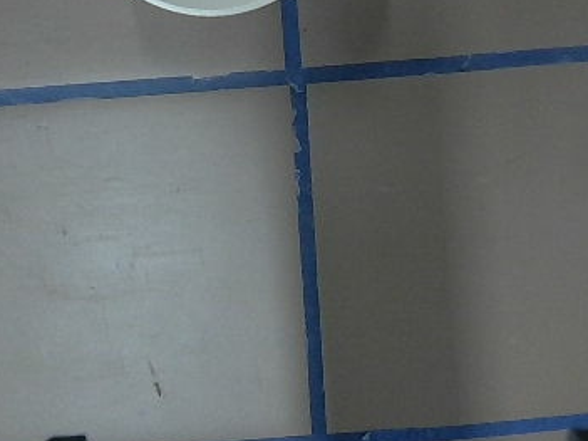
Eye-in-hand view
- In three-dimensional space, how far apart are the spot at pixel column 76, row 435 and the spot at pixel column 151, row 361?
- 7.1cm
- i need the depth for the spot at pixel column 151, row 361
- 50.3cm
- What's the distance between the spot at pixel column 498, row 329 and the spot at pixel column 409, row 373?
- 6.3cm
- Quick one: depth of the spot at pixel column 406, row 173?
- 48.5cm
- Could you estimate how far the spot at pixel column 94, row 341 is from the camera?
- 49.8cm
